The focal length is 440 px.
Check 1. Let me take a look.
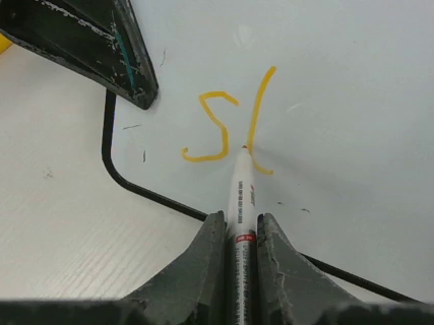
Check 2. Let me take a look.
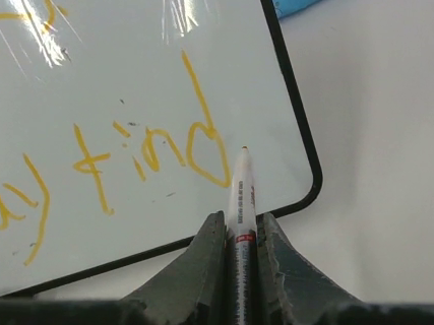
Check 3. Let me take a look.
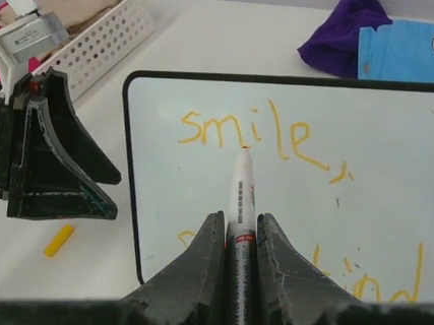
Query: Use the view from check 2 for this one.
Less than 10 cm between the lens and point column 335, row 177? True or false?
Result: False.
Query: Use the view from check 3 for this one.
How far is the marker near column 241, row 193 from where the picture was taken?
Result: 16.4 cm.
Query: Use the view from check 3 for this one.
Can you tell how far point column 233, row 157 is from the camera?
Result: 33.5 cm.
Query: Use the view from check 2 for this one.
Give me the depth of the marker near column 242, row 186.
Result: 17.2 cm.
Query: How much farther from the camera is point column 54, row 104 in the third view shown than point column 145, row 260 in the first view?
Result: 15.5 cm.
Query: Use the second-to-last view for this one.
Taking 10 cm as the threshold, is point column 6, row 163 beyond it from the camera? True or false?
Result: True.
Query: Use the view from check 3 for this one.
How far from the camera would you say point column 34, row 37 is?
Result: 33.8 cm.
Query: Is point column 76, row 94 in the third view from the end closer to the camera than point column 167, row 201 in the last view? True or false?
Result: True.
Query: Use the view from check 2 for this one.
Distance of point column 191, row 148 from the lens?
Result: 26.1 cm.
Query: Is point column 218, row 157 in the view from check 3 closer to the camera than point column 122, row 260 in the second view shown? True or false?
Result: False.
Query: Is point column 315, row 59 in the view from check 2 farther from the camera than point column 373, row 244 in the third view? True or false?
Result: True.
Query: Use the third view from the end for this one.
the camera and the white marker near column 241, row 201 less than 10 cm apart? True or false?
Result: False.
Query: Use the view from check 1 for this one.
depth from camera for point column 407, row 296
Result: 22.4 cm.
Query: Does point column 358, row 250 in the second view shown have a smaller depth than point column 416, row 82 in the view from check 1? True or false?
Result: False.
